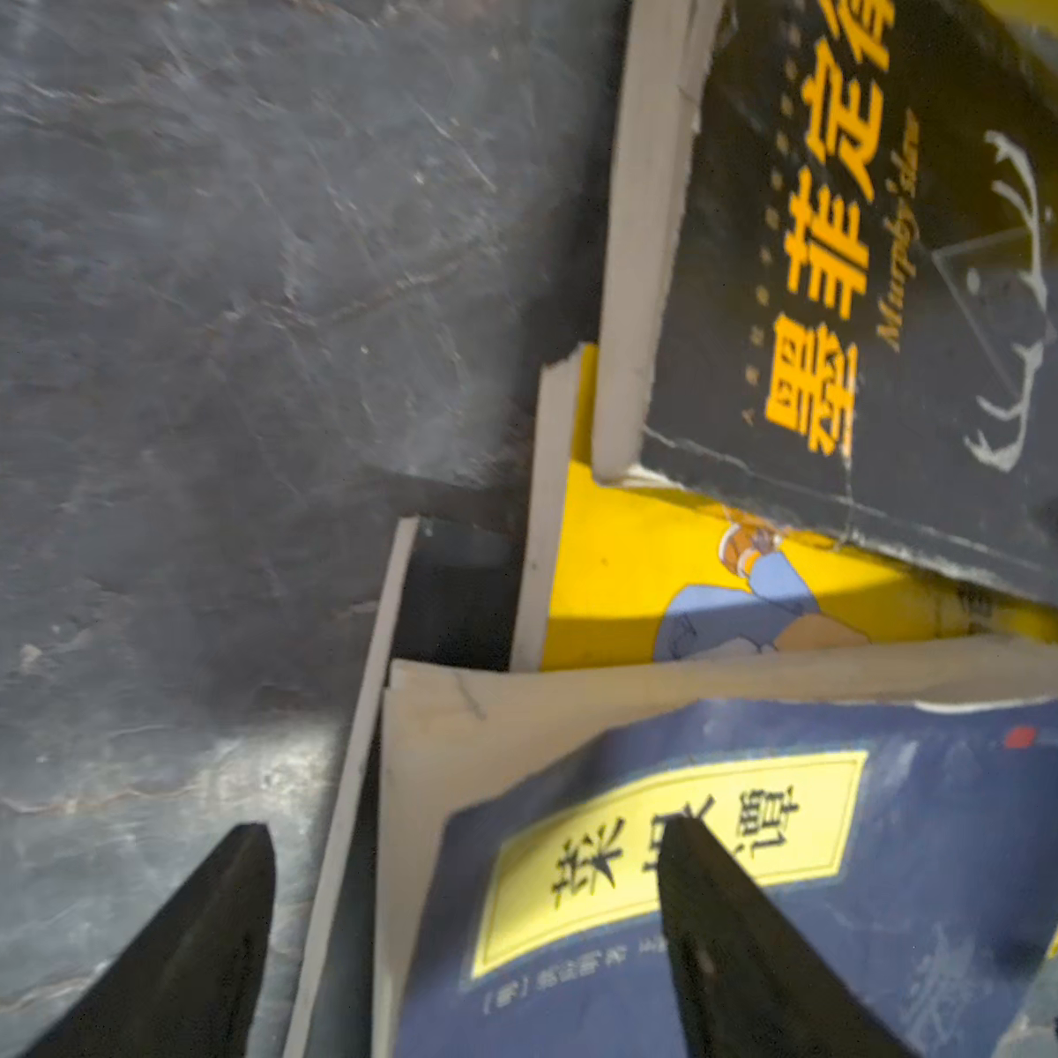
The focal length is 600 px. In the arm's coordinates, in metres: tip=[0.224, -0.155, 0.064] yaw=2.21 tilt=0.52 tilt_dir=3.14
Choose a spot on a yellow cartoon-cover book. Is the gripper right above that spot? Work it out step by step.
Yellow cartoon-cover book: at (653, 587)
Going straight down, the gripper lands at: (439, 843)
Offset right in the image ~ 0.056 m
Offset up in the image ~ 0.035 m
Image right, in the arm's axes = (cos(yaw), sin(yaw)) = (cos(2.21), sin(2.21)) = (-0.597, 0.803)
Image up, in the arm's axes = (-sin(yaw), cos(yaw)) = (-0.803, -0.597)
Move = offset right * image right + offset up * image up = 0.056 * (-0.597, 0.803) + 0.035 * (-0.803, -0.597) = (-0.062, 0.024) m
Target = tip + move = (0.224, -0.155) + (-0.062, 0.024) = (0.162, -0.131) m
Distance to move = sqrt((-0.062)**2 + 0.024**2) = 0.066 m
Lined up (within 0.02 m)? 0.066 >= 0.02, so no
